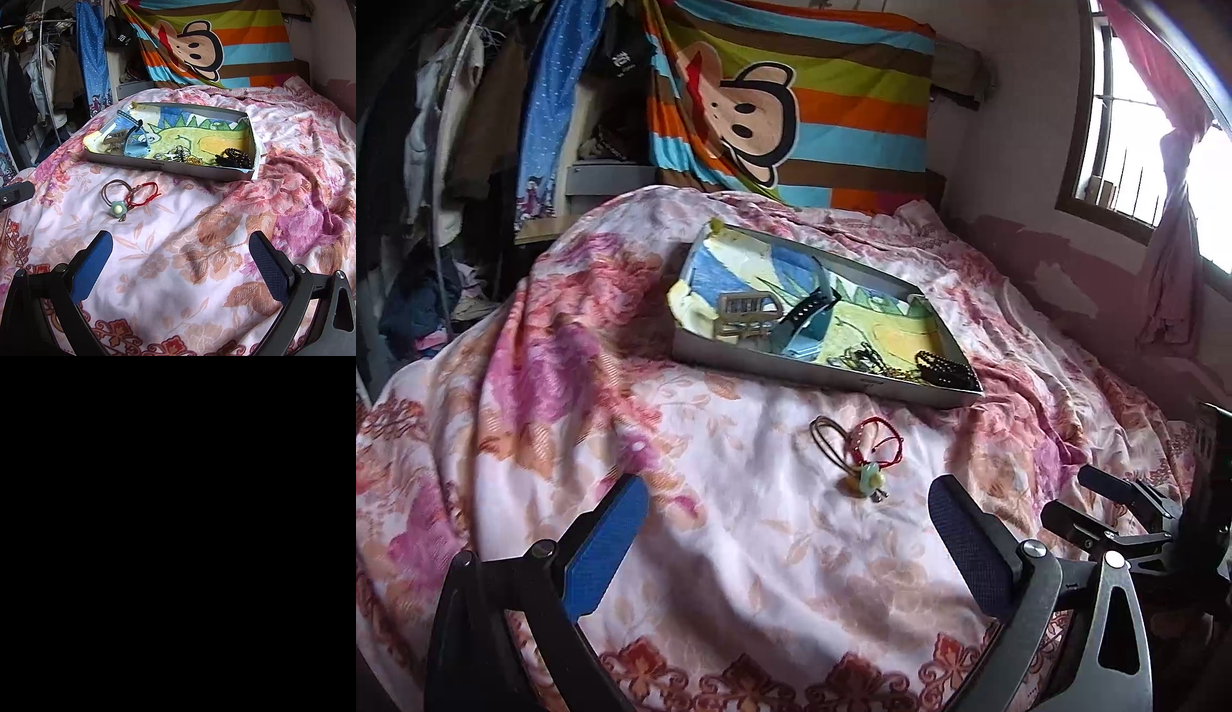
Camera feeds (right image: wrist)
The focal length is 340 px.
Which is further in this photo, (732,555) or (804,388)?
(804,388)

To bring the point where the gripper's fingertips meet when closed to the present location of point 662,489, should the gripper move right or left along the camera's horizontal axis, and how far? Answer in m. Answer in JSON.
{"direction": "left", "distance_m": 0.066}

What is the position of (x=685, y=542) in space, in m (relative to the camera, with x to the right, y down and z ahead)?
(-0.050, 0.079, 0.147)

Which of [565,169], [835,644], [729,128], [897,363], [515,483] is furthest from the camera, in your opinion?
[729,128]

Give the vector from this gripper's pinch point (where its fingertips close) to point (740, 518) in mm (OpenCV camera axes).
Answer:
(-28, 45, 56)

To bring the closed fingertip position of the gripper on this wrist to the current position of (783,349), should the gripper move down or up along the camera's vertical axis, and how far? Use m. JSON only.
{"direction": "up", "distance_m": 0.063}

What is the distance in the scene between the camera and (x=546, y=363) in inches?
8.53

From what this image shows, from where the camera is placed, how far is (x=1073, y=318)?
922mm

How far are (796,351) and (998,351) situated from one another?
468mm

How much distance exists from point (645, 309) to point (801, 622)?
0.318 m

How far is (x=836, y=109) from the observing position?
1.255 meters

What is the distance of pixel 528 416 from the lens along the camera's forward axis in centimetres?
17.2

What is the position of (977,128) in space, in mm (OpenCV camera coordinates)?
(1125, -1516, 1347)

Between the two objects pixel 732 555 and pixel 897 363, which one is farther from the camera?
pixel 897 363

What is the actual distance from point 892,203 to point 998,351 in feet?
4.408

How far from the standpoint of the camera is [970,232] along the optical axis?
4.961 feet

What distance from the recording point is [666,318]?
1.053ft

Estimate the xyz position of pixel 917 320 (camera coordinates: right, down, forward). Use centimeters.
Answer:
(19.6, -9.3, 47.6)

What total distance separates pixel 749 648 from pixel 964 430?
0.306m

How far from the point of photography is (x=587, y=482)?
0.518ft

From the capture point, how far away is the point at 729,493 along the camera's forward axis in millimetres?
200

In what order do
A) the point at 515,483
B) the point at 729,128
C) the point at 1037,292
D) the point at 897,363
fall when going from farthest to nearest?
the point at 729,128
the point at 1037,292
the point at 897,363
the point at 515,483

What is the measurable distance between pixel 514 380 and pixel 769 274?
0.329m

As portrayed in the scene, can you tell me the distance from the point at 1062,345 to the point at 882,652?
1071 millimetres

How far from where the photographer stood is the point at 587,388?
7.83 inches

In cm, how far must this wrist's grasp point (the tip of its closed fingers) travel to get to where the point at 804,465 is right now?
10.6
